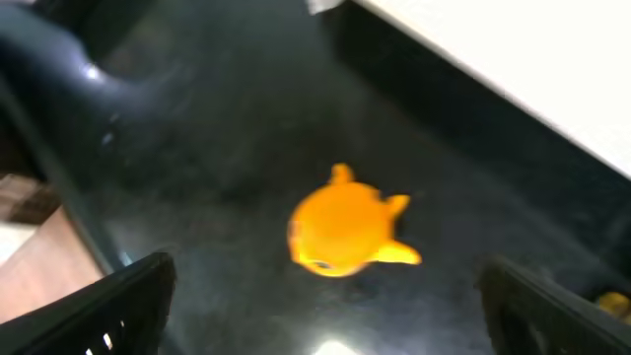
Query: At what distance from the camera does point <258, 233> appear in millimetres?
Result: about 350 mm
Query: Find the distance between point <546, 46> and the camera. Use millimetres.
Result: about 237 mm
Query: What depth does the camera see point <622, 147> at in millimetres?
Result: about 210 mm
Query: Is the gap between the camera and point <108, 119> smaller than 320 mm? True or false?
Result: false
